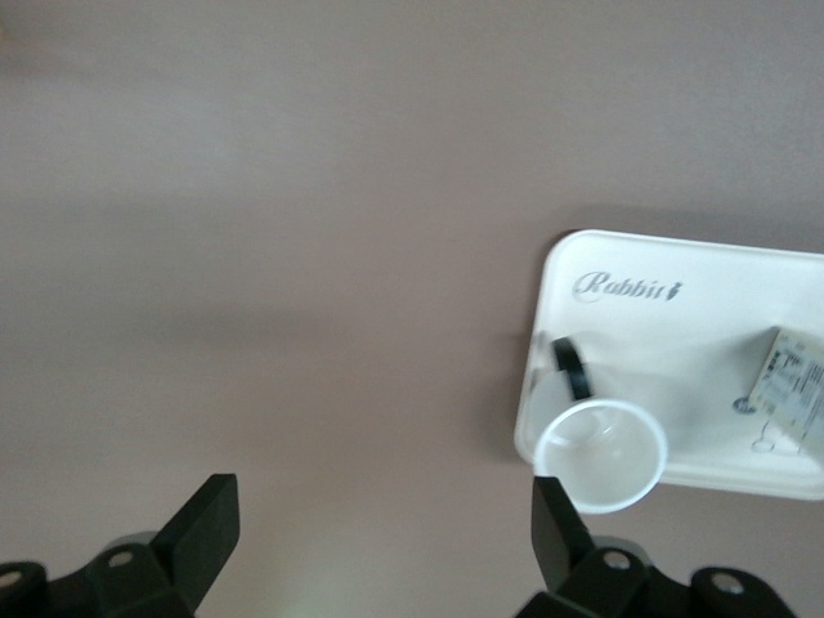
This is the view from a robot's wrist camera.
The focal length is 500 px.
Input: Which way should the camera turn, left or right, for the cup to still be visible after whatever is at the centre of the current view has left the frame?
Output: right
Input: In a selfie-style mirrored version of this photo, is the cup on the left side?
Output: yes
